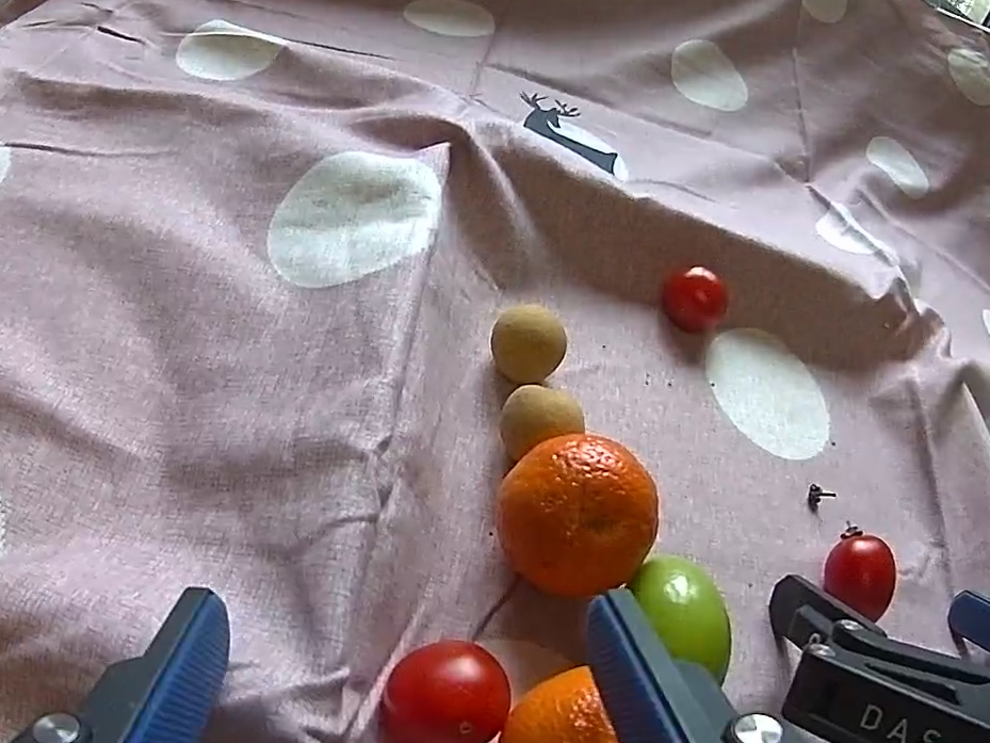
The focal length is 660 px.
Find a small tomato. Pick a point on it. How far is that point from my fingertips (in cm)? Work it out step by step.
Where the fingertips would meet: at (414, 604), depth ~ 13.1 cm
Small tomato: at (447, 697), depth ~ 12.9 cm
Forward = object depth - fingertip depth = 12.9 - 13.1 = -0.2 cm
Right of the fingertips ~ 0.7 cm
Down from the fingertips ~ 2.0 cm
Distance = sqrt(forward**2 + right**2 + down**2) = sqrt((-0.2)**2 + 0.7**2 + 2.0**2) = 2.1 cm
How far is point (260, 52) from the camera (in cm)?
30.5
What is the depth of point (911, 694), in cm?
10.3
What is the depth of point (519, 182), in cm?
25.0
